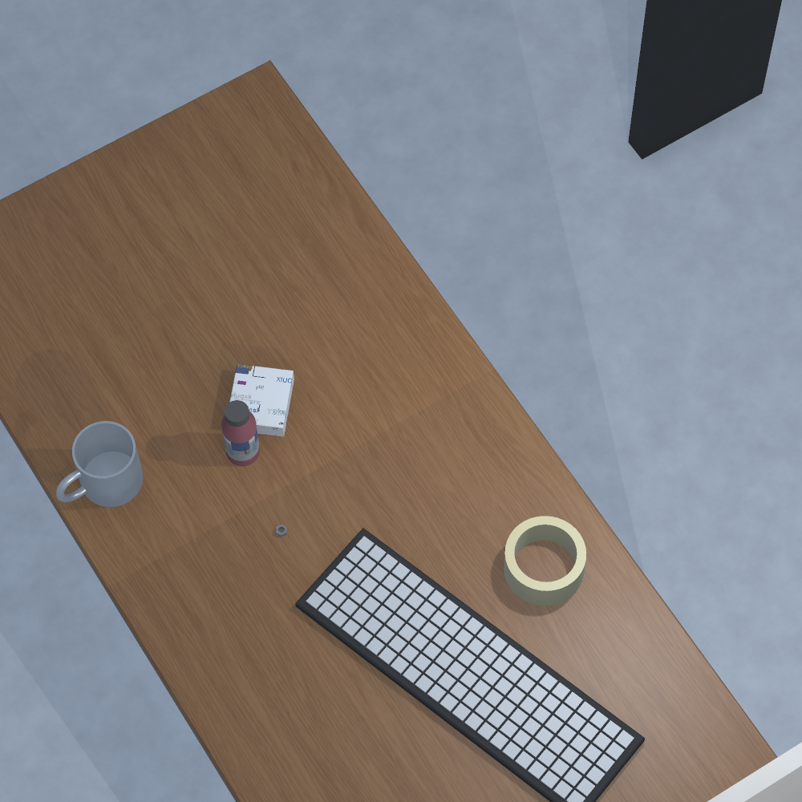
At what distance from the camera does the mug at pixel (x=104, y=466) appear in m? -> 3.08 m
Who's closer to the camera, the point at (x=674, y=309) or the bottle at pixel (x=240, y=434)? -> the bottle at pixel (x=240, y=434)
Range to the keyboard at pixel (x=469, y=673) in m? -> 2.93 m
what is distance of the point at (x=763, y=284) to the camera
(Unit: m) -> 4.25 m
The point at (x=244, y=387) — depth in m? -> 3.10 m
